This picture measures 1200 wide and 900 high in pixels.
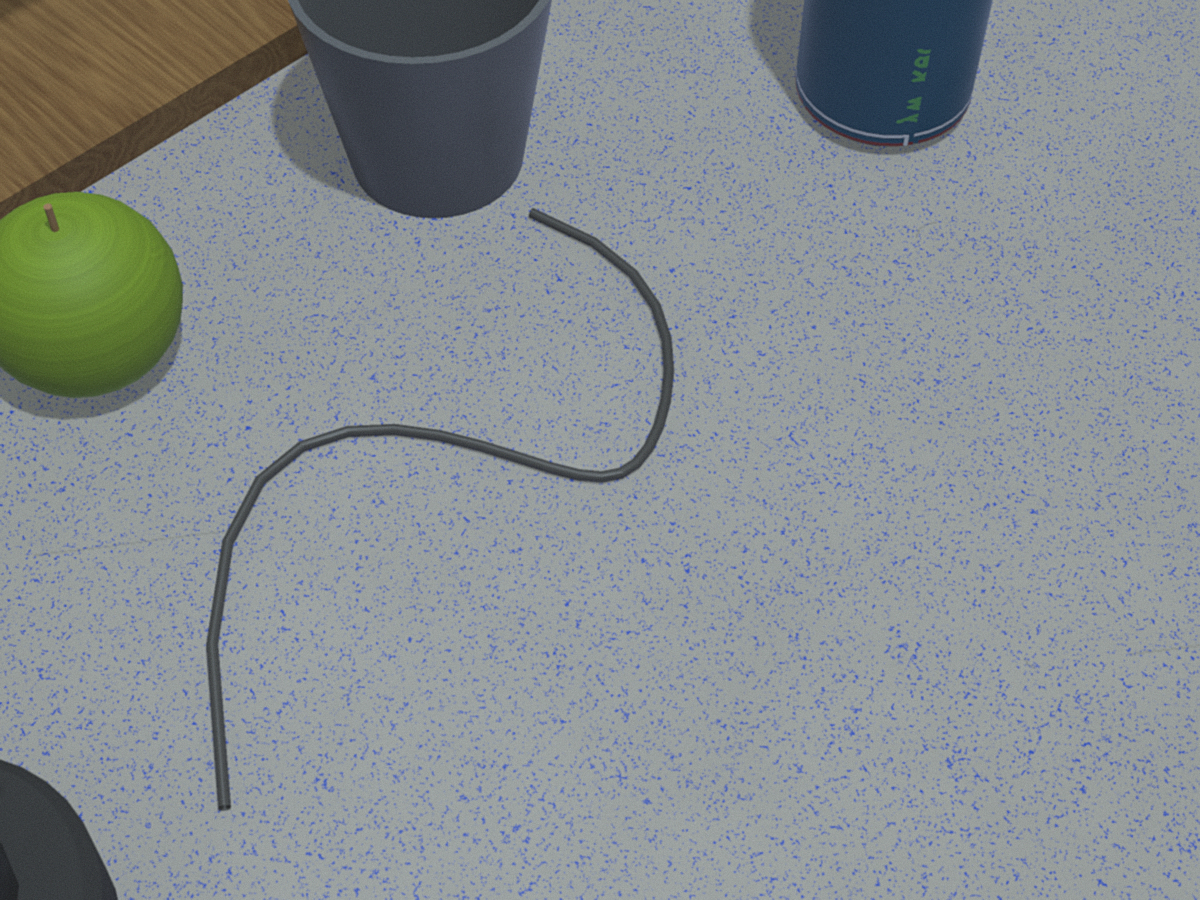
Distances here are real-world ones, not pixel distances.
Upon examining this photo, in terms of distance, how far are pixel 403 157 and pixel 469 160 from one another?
2.3 cm

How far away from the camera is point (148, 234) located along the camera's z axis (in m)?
0.59

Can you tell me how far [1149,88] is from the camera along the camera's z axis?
70.9cm

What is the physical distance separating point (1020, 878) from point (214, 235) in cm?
35.0

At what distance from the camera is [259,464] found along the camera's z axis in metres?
0.60

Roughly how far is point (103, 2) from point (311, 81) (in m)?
0.09

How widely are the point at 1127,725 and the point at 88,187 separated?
404 mm

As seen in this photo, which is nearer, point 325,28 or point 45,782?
point 45,782

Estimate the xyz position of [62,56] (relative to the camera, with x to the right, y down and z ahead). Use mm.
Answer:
(-200, -146, 694)

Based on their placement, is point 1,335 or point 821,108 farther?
point 821,108

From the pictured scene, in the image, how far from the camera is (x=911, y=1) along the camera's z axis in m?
0.63

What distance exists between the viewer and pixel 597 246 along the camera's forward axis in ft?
2.15

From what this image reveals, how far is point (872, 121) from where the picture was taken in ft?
2.21

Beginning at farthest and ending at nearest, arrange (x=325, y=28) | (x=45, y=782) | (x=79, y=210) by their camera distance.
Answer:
1. (x=325, y=28)
2. (x=79, y=210)
3. (x=45, y=782)

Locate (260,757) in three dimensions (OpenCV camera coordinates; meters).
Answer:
(-0.098, 0.089, 0.541)

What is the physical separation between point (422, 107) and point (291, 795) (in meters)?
0.23

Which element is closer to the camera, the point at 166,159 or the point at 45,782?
the point at 45,782

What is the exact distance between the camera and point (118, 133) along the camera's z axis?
0.67m

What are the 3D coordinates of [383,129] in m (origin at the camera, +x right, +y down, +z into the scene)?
(-0.072, -0.107, 0.626)

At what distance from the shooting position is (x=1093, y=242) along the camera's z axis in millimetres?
662

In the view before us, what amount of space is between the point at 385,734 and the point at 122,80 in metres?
0.28

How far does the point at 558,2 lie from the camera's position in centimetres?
73.7

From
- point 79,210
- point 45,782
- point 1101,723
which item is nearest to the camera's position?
point 45,782
